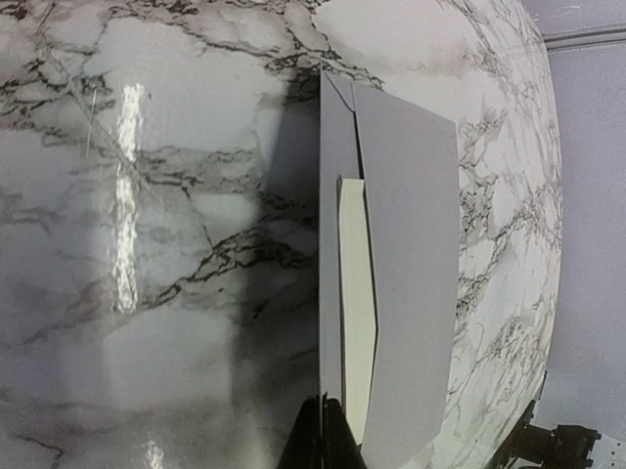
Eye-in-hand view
Input: Of the point at [69, 188] and the point at [311, 253], which sits deeper in the scene?
Output: the point at [311, 253]
Input: Please report the distance between the lens and the point at [278, 216].
Output: around 0.112m
Input: What's the depth of the point at [346, 422] in this frame?
Output: around 0.076m
Input: How far back from the lens is the point at [287, 451]?
Output: around 0.064m
Input: At what distance from the camera does the point at [66, 43] appear?
Output: around 0.062m
Input: From where this photo was taken, how far away is the point at [259, 75]?
Output: around 0.103m
